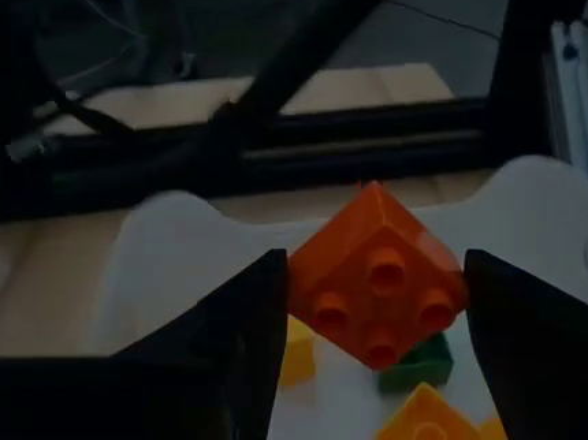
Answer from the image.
Query: Planning a pinch grasp: is the orange square block narrower than the 2.5cm finger gap?
Result: No
